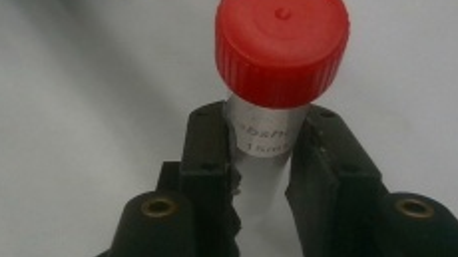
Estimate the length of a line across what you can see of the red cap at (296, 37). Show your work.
Real size ≈ 2.0 cm
Edge pixels: (216, 37), (347, 37)
Size in the image = 347 - 216 = 131 px
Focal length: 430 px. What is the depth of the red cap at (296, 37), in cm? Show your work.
Distance from the camera = focal length · real size / size in the image = 430 · 2.0 / 131 = 6.6 cm
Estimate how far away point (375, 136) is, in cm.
22.0
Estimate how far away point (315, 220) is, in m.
0.084
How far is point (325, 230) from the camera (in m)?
0.078
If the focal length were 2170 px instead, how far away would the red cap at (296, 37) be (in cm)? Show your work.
Distance from the camera = focal length · real size / size in the image = 2170 · 2.0 / 131 = 33.1 cm
